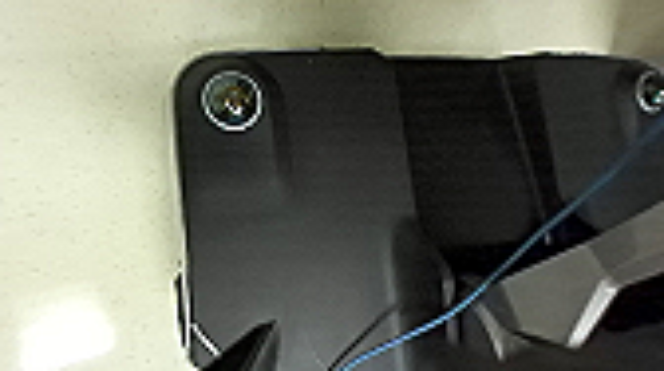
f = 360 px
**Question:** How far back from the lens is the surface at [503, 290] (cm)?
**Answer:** 28.6 centimetres from the camera.

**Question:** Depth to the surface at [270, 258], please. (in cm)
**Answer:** 33.0 centimetres from the camera.

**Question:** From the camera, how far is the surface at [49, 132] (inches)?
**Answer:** 22.0 inches from the camera.

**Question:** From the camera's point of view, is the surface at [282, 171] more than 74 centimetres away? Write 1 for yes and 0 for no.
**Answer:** 0

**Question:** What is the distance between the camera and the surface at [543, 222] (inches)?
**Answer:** Its depth is about 17.3 inches.

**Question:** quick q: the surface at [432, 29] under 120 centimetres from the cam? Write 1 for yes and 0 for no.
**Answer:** 1

